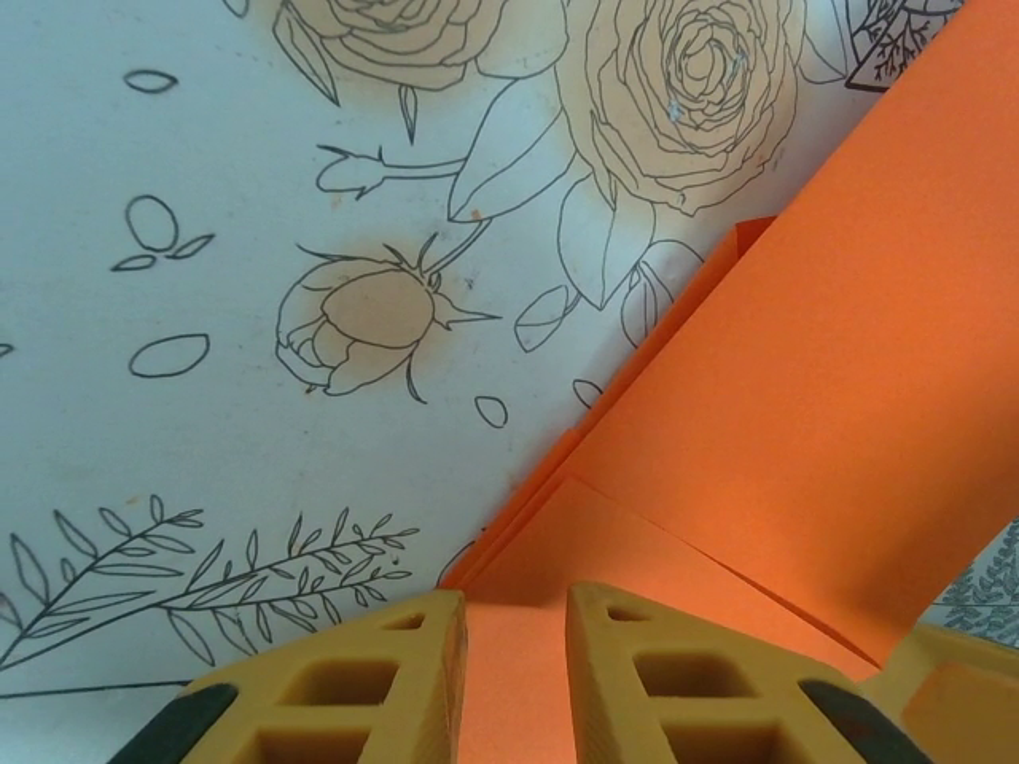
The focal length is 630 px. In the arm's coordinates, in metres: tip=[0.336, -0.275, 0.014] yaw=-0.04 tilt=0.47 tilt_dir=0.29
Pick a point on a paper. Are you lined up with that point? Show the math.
Paper: pixel (828, 366)
Going straight down, the gripper lands at: (512, 611)
Gap right in the image ≈ 0.057 m
Gap up in the image ≈ 0.031 m
Image right, in the arm's axes = (cos(yaw), sin(yaw)) = (cos(-0.04), sin(-0.04)) = (0.999, -0.040)
Image up, in the arm's axes = (-sin(yaw), cos(yaw)) = (0.040, 0.999)
Move = gap right × image right + gap up × image up = 0.057 × (0.999, -0.040) + 0.031 × (0.040, 0.999) = (0.058, 0.029) m
Goal = tip + move = (0.336, -0.275) + (0.058, 0.029) = (0.394, -0.246) m
Distance to move = √(0.058² + 0.029²) = 0.065 m
Lined up (within 0.02 m)? 0.065 ≥ 0.02, so no
